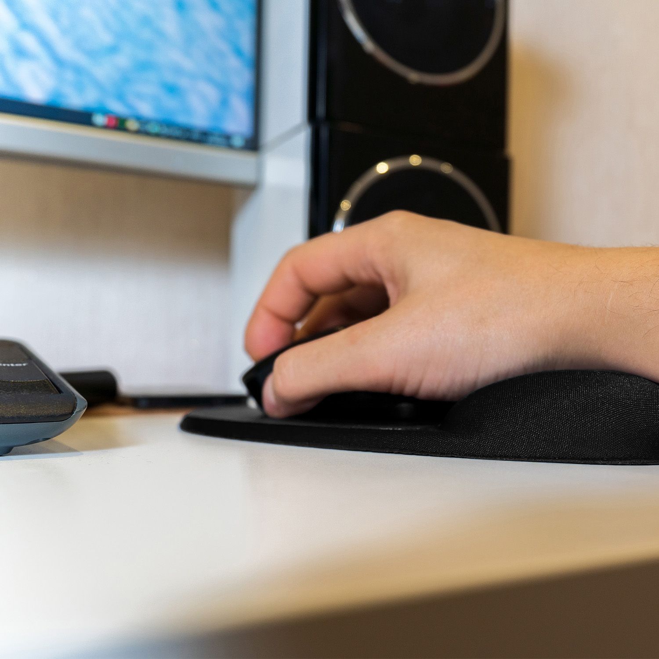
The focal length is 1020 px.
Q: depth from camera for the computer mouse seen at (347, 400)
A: ~19.8 in
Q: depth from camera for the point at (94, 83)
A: ~29.4 in
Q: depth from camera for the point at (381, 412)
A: ~19.6 in
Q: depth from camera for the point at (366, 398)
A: ~19.6 in
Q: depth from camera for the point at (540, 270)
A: ~18.6 in
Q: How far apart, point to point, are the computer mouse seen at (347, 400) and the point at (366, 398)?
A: ~0.4 in
